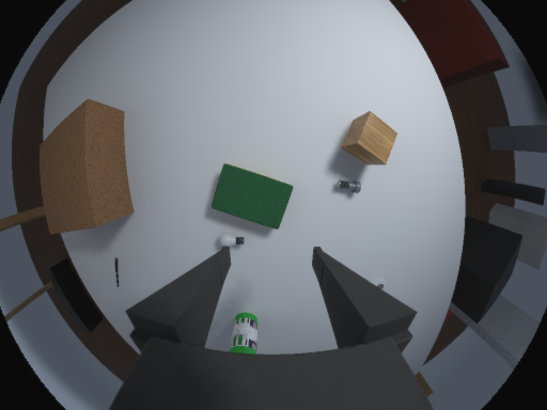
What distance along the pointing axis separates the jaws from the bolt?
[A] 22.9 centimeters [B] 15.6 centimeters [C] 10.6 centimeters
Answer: [C]
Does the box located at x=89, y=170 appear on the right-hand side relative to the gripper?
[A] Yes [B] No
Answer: [B]
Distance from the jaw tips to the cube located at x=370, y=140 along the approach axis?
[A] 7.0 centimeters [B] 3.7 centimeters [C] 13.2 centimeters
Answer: [A]
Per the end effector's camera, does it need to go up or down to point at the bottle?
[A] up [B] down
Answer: [B]
